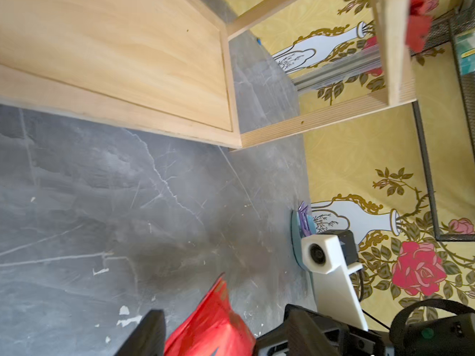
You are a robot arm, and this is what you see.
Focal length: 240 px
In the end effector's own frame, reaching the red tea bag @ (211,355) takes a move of 0.7cm left, 7.2cm down and 3.0cm forward.
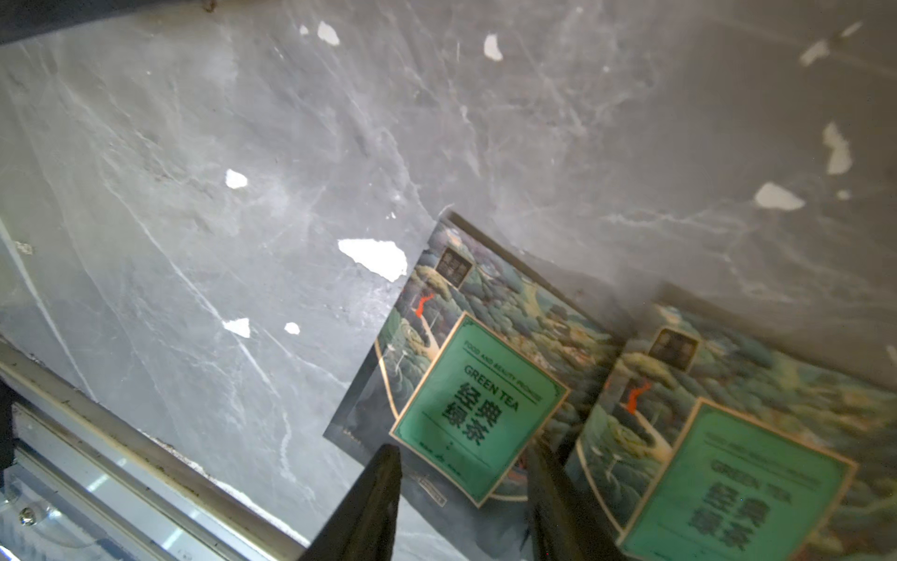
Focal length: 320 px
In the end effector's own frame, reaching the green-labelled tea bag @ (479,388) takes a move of 0.6cm right, 1.6cm up and 1.2cm forward.
